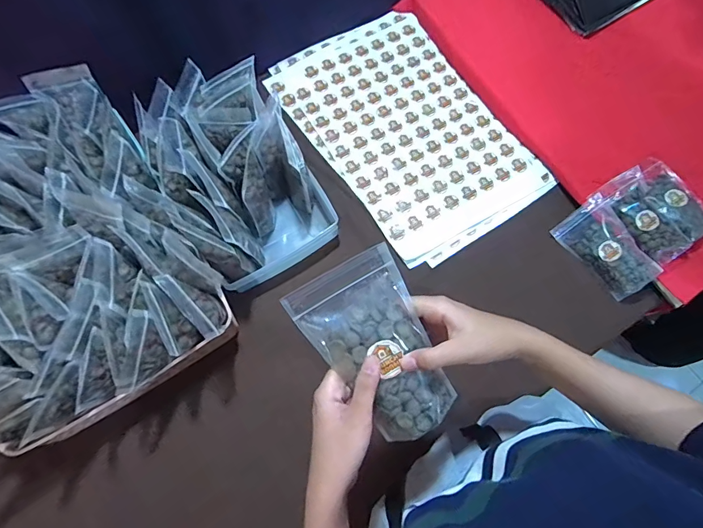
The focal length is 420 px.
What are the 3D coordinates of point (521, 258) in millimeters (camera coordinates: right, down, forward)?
(308, -9, 719)

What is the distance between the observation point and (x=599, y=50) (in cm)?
79.6

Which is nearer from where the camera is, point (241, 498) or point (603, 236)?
point (603, 236)

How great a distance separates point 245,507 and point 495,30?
109.3 centimetres

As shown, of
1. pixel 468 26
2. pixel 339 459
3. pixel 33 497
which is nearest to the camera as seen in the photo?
pixel 339 459

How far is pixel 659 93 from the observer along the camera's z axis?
2.563ft

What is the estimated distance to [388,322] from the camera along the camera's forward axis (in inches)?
14.68

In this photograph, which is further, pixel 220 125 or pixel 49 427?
pixel 220 125

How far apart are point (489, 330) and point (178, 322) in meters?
0.409

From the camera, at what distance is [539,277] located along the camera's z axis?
2.333 ft

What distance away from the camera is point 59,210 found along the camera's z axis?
0.621 m

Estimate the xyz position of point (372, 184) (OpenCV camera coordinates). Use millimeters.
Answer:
(40, -146, 761)

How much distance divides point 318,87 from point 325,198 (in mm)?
275

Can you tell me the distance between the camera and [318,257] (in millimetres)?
728

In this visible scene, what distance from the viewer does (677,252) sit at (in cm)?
61.9

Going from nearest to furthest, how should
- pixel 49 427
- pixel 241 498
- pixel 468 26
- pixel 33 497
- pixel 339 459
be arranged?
pixel 339 459 → pixel 49 427 → pixel 33 497 → pixel 241 498 → pixel 468 26

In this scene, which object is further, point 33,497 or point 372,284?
point 33,497

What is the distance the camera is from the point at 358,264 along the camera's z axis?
0.371 metres

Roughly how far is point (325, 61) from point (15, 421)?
2.501 ft

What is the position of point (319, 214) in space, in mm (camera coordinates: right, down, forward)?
(-54, -86, 745)

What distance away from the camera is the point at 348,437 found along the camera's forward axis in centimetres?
35.8

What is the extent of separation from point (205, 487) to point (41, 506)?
0.721ft

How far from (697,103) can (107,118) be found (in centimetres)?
105.8
